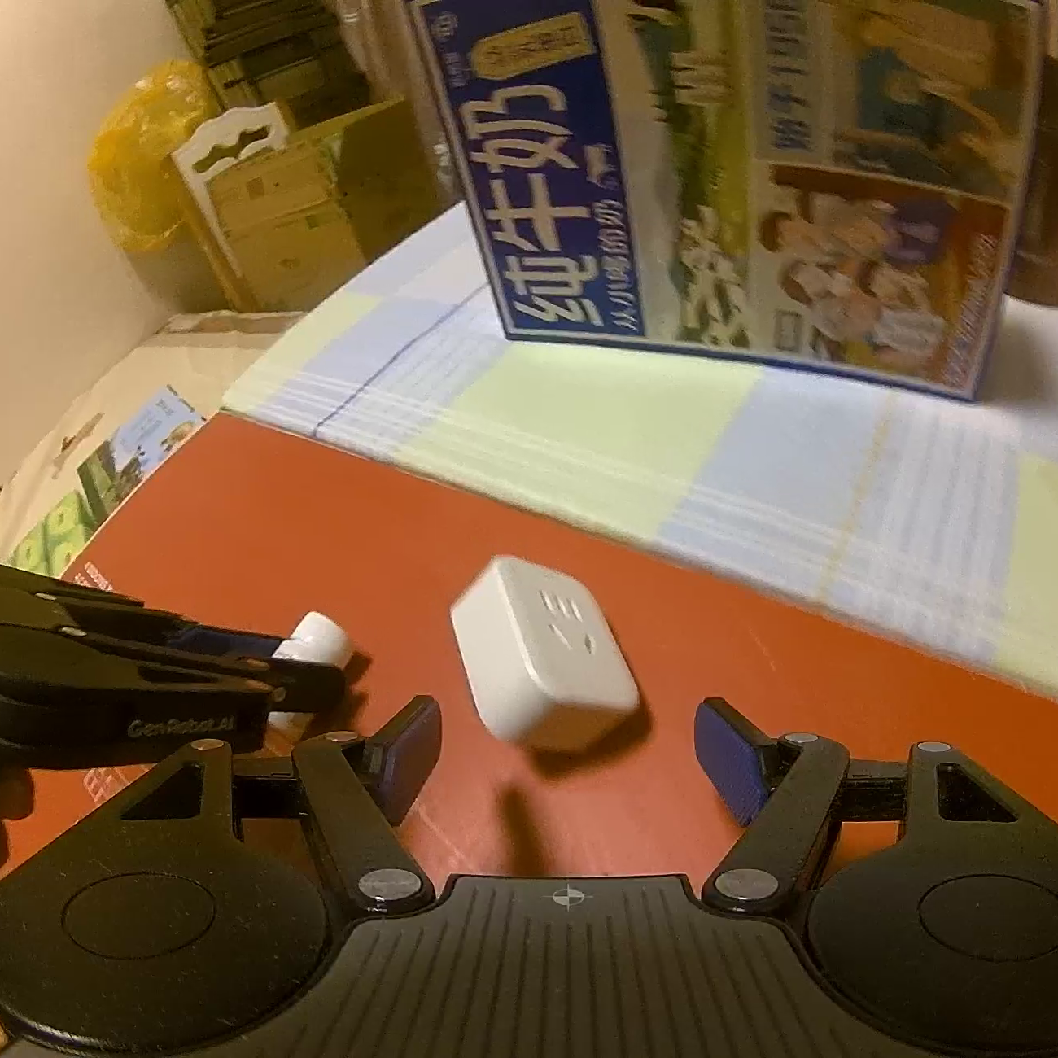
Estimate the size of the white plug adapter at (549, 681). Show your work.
Physical size ≈ 6.7 cm
Edges: (492, 560), (581, 750)
Size in pixels = sqrt((581 - 492)^2 + (750 - 560)^2) = 210 px
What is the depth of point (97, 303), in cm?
111.2
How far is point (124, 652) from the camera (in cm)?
12.9
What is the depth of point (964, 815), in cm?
6.9
